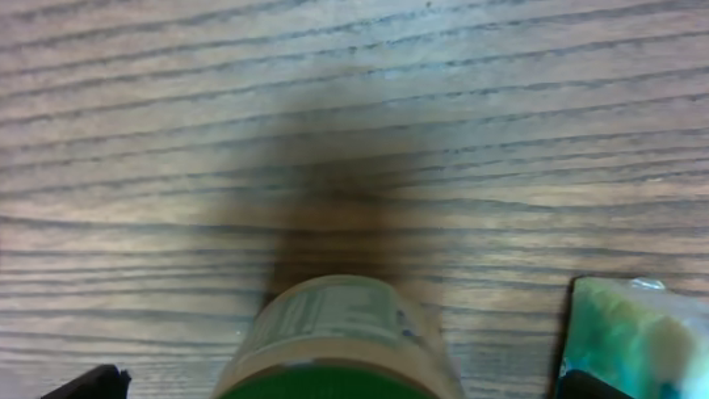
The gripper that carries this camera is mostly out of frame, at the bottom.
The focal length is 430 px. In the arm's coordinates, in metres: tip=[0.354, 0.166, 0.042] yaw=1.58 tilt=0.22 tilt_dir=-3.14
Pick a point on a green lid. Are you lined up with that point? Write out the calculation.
Green lid: at (338, 395)
Going straight down, the gripper lands at: (352, 308)
Offset right in the picture ≈ -0.002 m
Offset up in the picture ≈ 0.014 m, after correcting for the viewing angle (in raw pixels, the point is below the landing spot)
Picture right, in the arm's axes = (cos(yaw), sin(yaw)) = (cos(1.58), sin(1.58)) = (-0.009, 1.000)
Picture up, in the arm's axes = (-sin(yaw), cos(yaw)) = (-1.000, -0.009)
Move = offset right · picture right + offset up · picture up = -0.002 · (-0.009, 1.000) + 0.014 · (-1.000, -0.009) = (-0.014, -0.002) m
Target = tip + move = (0.354, 0.166) + (-0.014, -0.002) = (0.340, 0.164) m
Length of the move = √((-0.014)² + (-0.002)²) = 0.014 m
Lined up (within 0.02 m)? 0.014 < 0.02, so yes
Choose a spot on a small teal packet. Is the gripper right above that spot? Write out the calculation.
Small teal packet: at (670, 355)
Going straight down, the gripper lands at: (352, 308)
Offset right in the picture ≈ 0.075 m
Offset up in the picture ≈ 0.006 m, after correcting for the viewing angle (in raw pixels, the point is below the landing spot)
Picture right, in the arm's axes = (cos(yaw), sin(yaw)) = (cos(1.58), sin(1.58)) = (-0.009, 1.000)
Picture up, in the arm's axes = (-sin(yaw), cos(yaw)) = (-1.000, -0.009)
Move = offset right · picture right + offset up · picture up = 0.075 · (-0.009, 1.000) + 0.006 · (-1.000, -0.009) = (-0.007, 0.075) m
Target = tip + move = (0.354, 0.166) + (-0.007, 0.075) = (0.347, 0.241) m
Length of the move = √((-0.007)² + 0.075²) = 0.075 m
Lined up (within 0.02 m)? 0.075 ≥ 0.02, so no
